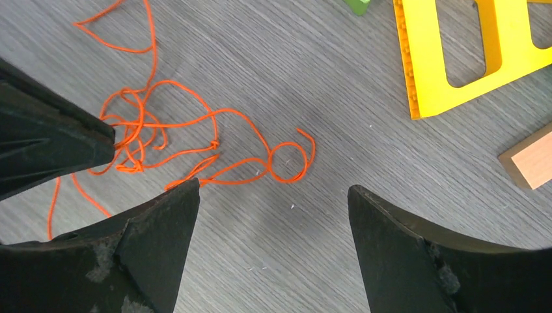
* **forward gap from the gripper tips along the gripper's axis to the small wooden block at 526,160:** 30 mm
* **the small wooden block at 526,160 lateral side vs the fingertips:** right
